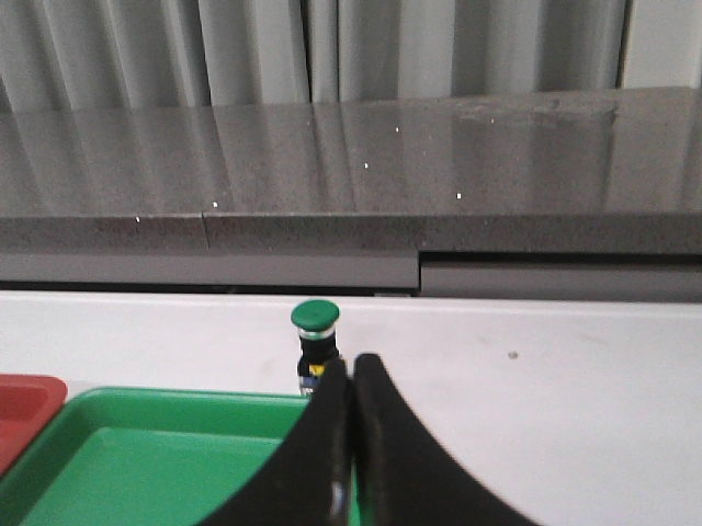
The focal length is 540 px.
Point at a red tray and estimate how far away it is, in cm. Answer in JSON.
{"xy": [30, 399], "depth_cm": 43.4}
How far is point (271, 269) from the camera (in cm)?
59.7
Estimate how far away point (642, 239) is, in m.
0.497
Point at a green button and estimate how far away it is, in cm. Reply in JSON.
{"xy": [315, 315], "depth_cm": 41.4}
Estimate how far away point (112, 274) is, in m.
0.631
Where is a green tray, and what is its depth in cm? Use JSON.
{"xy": [151, 457], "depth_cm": 39.7}
